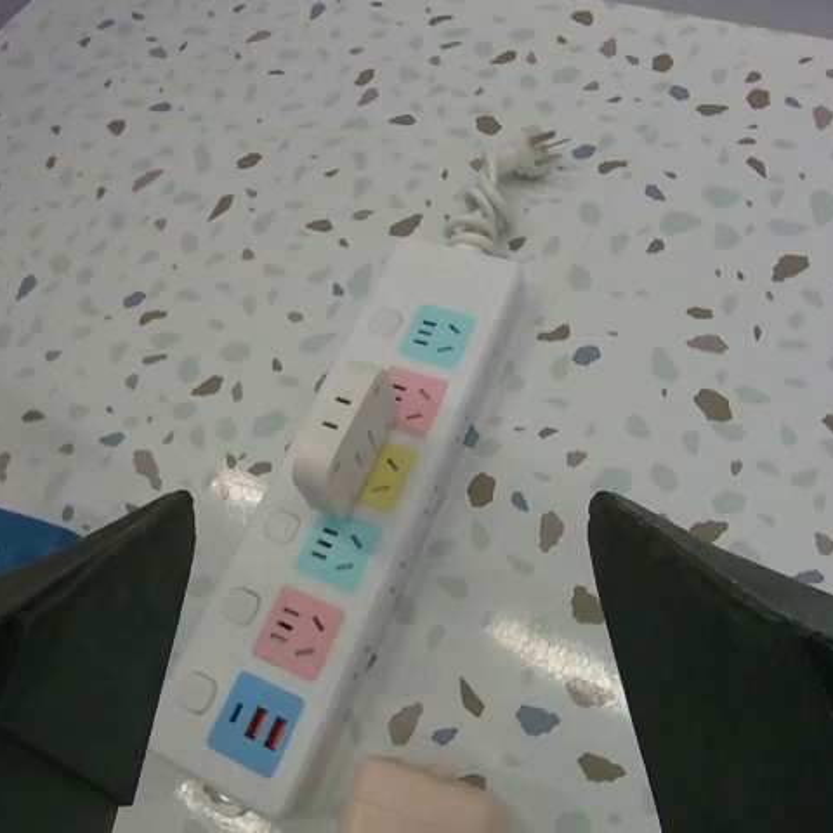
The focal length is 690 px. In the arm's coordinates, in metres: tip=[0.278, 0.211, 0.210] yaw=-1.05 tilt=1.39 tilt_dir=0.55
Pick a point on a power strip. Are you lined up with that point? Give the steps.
Power strip: pixel (261, 689)
Spot straight below the gripper: (465, 667)
Error right in the picture ~ -0.088 m
Error up in the picture ~ -0.013 m
Picture right, in the arm's axes = (cos(yaw), sin(yaw)) = (cos(-1.05), sin(-1.05)) = (0.498, -0.867)
Picture up, in the arm's axes = (-sin(yaw), cos(yaw)) = (0.867, 0.498)
Move = error right * picture right + error up * picture up = -0.088 * (0.498, -0.867) + (-0.013) * (0.867, 0.498) = (-0.055, 0.070) m
New position = tip + move = (0.278, 0.211) + (-0.055, 0.070) = (0.223, 0.281) m
Length of the move = sqrt((-0.055)**2 + 0.070**2) = 0.089 m
Lined up (within 0.02 m)? 0.089 >= 0.02, so no
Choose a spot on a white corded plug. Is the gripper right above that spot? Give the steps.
White corded plug: pixel (530, 157)
Spot straight below the gripper: (465, 667)
Error right in the picture ~ 0.059 m
Error up in the picture ~ 0.297 m
Picture right, in the arm's axes = (cos(yaw), sin(yaw)) = (cos(-1.05), sin(-1.05)) = (0.498, -0.867)
Picture up, in the arm's axes = (-sin(yaw), cos(yaw)) = (0.867, 0.498)
Move = error right * picture right + error up * picture up = 0.059 * (0.498, -0.867) + 0.297 * (0.867, 0.498) = (0.287, 0.097) m
New position = tip + move = (0.278, 0.211) + (0.287, 0.097) = (0.565, 0.308) m
Length of the move = sqrt(0.287**2 + 0.097**2) = 0.303 m
Lined up (within 0.02 m)? 0.303 >= 0.02, so no
